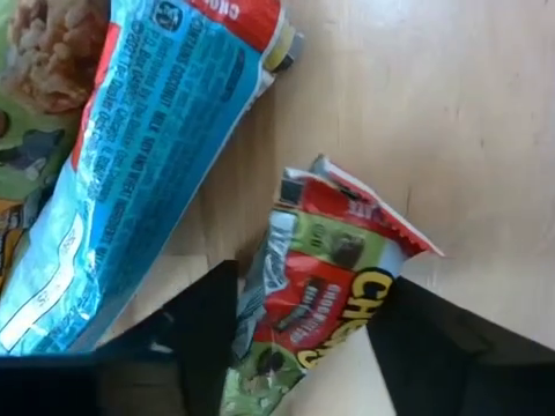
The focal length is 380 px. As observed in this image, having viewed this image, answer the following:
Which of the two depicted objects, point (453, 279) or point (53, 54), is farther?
point (453, 279)

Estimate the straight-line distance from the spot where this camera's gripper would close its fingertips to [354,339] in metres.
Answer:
0.027

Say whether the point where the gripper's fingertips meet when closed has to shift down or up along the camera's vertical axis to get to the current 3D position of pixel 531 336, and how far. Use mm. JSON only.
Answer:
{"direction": "down", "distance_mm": 18}

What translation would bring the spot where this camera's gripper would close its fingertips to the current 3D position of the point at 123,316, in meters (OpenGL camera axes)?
(-0.055, -0.014, -0.005)

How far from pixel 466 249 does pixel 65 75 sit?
0.347 feet

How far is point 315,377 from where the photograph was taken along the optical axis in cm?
12.1

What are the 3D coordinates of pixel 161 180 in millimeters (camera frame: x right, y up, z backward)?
(-25, 6, -79)

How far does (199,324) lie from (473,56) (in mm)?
83

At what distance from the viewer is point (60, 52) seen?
0.233ft

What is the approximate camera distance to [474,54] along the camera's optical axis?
0.283ft

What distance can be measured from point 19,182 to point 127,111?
3.5 cm

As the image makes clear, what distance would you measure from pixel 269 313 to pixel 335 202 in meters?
0.029

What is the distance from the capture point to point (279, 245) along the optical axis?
79 millimetres

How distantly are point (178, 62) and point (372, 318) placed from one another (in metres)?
0.074

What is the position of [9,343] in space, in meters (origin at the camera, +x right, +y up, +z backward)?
(-0.067, -0.034, -0.090)

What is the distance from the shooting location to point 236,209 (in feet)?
0.332

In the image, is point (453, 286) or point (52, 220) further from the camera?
point (453, 286)

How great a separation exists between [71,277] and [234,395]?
0.165 ft

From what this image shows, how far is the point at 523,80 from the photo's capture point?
0.288 ft

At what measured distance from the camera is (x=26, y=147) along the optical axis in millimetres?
78

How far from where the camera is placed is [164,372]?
51 millimetres

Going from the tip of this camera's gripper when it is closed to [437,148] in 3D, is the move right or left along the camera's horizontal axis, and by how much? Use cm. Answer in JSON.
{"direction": "right", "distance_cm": 3.3}

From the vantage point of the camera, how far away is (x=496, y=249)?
0.103m

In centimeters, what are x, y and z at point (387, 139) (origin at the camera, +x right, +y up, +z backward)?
(2.7, 1.7, -9.3)
